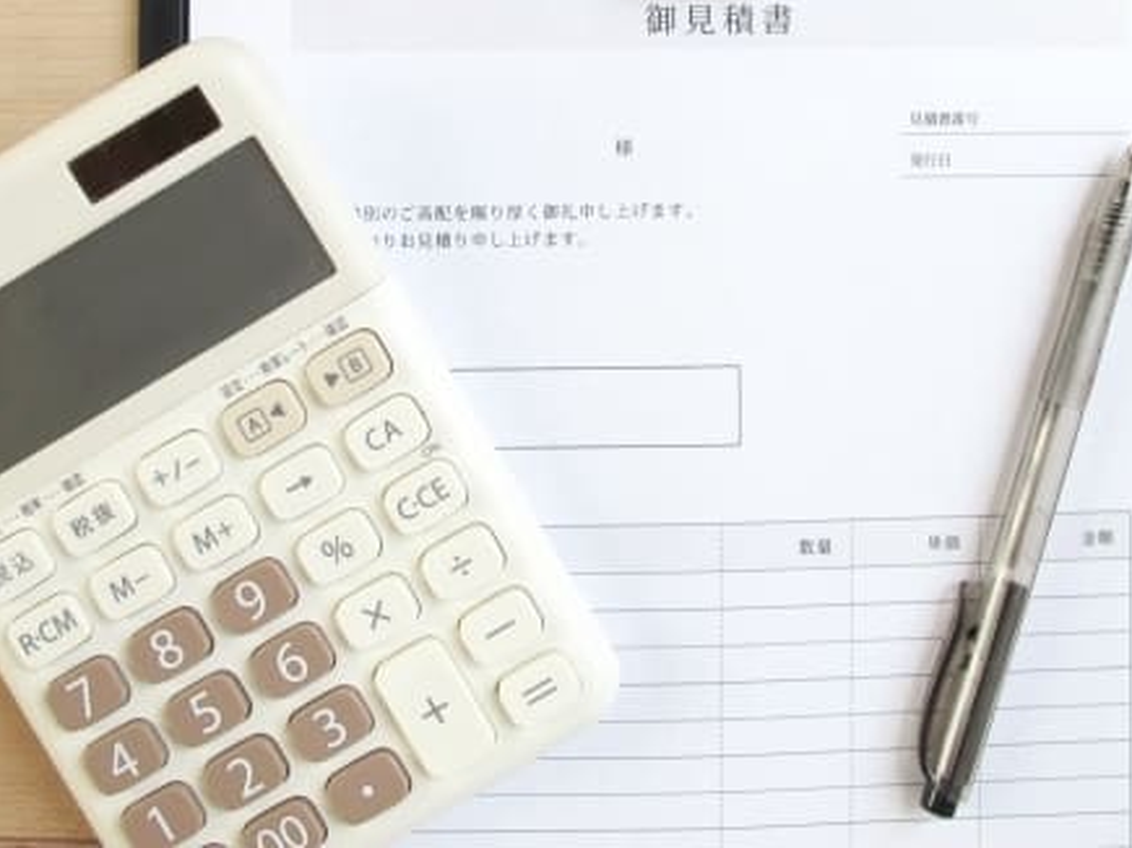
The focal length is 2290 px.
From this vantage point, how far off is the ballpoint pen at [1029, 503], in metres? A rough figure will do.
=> Approx. 0.46 metres
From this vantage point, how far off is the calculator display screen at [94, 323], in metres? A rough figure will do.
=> Approx. 0.44 metres
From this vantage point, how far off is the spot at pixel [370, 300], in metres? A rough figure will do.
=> Approx. 0.44 metres
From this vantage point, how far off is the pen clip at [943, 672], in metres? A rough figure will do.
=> Approx. 0.46 metres
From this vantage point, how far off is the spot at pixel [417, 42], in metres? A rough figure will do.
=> Approx. 0.47 metres
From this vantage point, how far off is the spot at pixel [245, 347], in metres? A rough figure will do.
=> Approx. 0.44 metres
